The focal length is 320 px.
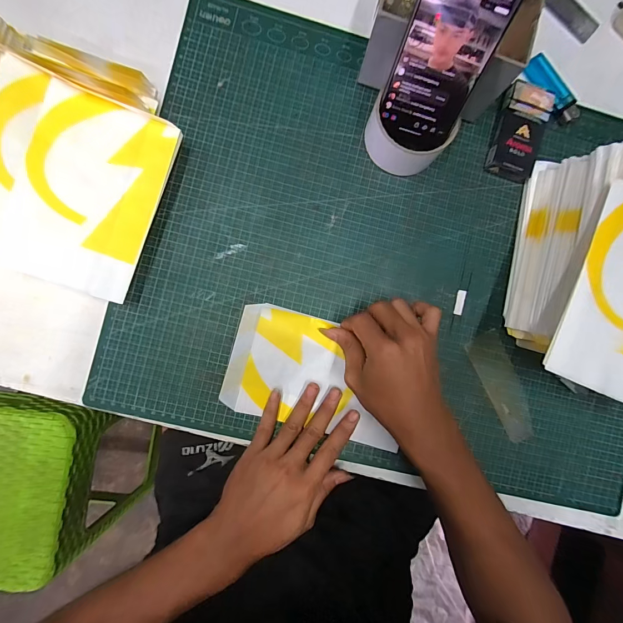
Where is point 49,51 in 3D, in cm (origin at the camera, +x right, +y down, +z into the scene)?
(-24.9, -24.7, 30.7)

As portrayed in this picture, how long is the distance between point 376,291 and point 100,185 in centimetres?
28.7

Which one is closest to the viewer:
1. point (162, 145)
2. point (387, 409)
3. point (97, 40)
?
point (387, 409)

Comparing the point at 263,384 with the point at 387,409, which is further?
the point at 263,384

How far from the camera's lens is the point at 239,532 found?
0.956 feet

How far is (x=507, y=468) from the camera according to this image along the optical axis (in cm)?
35.8

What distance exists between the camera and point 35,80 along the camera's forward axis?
283 millimetres

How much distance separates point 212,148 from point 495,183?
315 mm

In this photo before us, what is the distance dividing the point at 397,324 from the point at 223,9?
378mm

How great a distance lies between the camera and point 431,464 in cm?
26.9

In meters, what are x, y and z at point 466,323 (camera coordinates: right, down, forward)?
(0.171, 0.013, 0.357)

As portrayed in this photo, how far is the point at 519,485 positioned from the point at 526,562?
0.285 feet

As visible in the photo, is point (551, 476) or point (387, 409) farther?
point (551, 476)

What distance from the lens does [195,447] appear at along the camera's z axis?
39.6 cm

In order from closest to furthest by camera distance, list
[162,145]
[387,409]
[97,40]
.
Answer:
[387,409], [162,145], [97,40]

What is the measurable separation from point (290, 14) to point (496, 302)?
0.389m

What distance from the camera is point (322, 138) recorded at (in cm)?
34.7

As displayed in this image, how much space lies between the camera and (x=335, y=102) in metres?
0.350

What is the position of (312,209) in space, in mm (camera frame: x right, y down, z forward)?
(1, -109, 343)

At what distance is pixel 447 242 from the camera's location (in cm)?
35.9

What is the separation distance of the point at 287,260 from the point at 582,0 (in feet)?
1.537

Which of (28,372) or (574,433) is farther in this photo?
(574,433)

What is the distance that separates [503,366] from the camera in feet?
1.174
